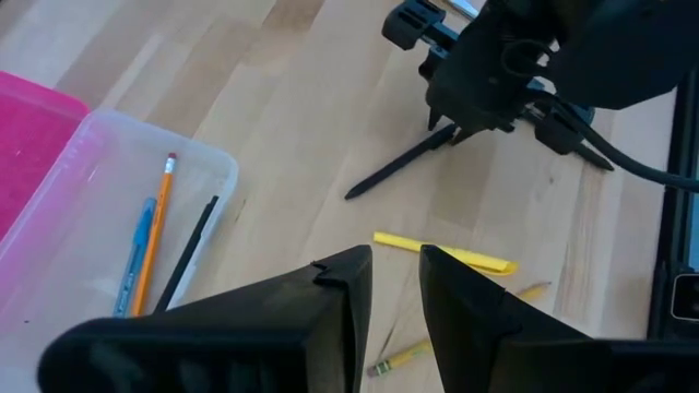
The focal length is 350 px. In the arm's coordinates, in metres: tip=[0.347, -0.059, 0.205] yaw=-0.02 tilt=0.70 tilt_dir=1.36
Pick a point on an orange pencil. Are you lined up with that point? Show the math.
Orange pencil: at (156, 230)
Where the gripper would land, going straight down: (327, 301)
Gap right in the picture ≈ -0.147 m
Gap up in the picture ≈ 0.057 m
Picture right, in the arm's axes = (cos(yaw), sin(yaw)) = (cos(-0.02), sin(-0.02)) = (1.000, -0.020)
Picture up, in the arm's axes = (-sin(yaw), cos(yaw)) = (0.020, 1.000)
Move = gap right * picture right + gap up * picture up = -0.147 * (1.000, -0.020) + 0.057 * (0.020, 1.000) = (-0.146, 0.060) m
Target = tip + move = (0.347, -0.059) + (-0.146, 0.060) = (0.201, 0.001) m
Length of the move = sqrt((-0.146)^2 + 0.060^2) = 0.158 m
Lined up (within 0.02 m)? 0.158 >= 0.02, so no
